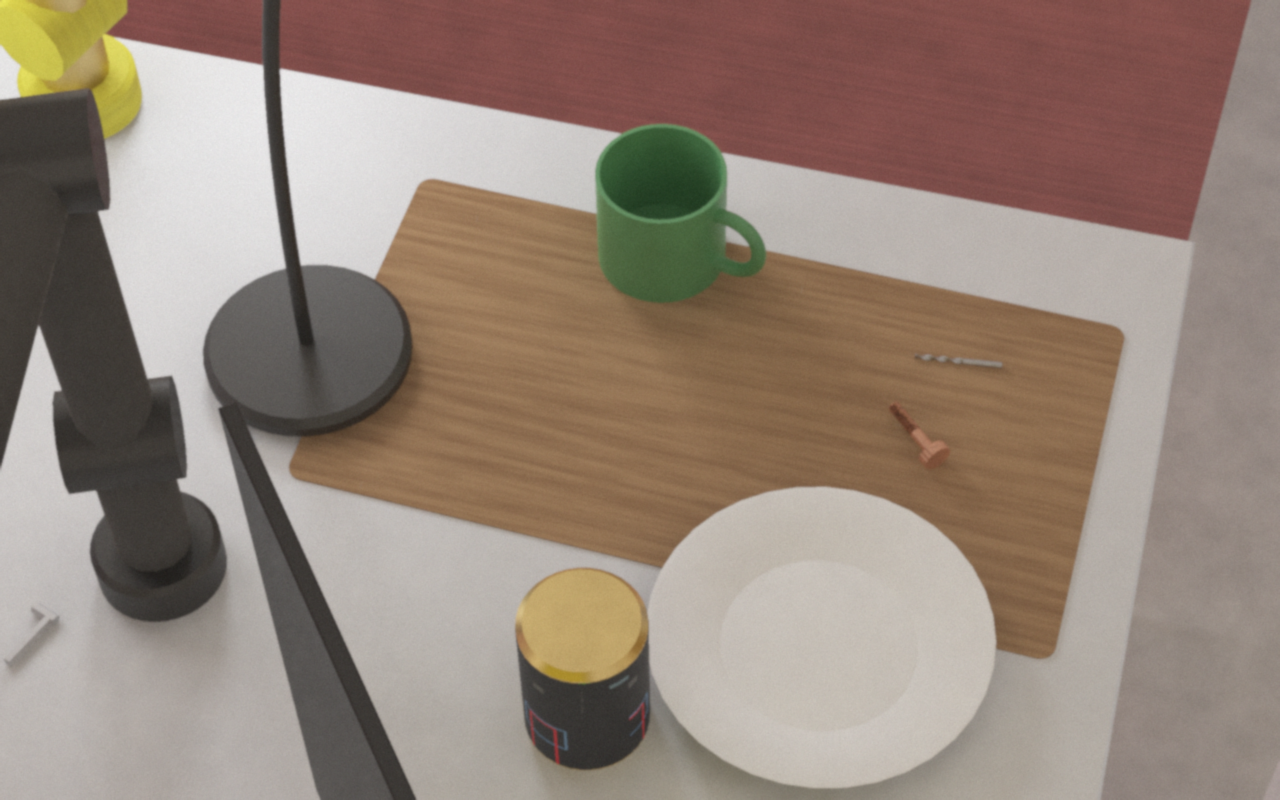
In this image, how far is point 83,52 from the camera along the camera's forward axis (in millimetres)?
1641

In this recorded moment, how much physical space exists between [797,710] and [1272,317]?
1440 millimetres

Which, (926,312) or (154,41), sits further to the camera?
(154,41)

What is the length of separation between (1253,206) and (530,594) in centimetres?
166.9

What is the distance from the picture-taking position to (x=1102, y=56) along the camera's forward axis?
184.5 centimetres

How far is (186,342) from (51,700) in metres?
0.27

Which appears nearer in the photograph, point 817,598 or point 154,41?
point 817,598

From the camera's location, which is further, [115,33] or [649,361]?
[115,33]

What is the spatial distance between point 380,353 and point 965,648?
0.42 metres

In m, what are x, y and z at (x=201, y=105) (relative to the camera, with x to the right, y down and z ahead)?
(-0.312, -0.209, 1.718)

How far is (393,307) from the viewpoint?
1.58 metres

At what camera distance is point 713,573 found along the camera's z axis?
146.5 cm

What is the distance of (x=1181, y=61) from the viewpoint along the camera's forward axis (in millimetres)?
1828

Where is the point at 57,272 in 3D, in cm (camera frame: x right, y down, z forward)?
(-29.3, -6.4, 121.5)

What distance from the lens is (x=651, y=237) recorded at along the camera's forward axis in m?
1.55

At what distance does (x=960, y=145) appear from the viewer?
6.440 feet

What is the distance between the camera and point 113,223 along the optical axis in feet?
5.42
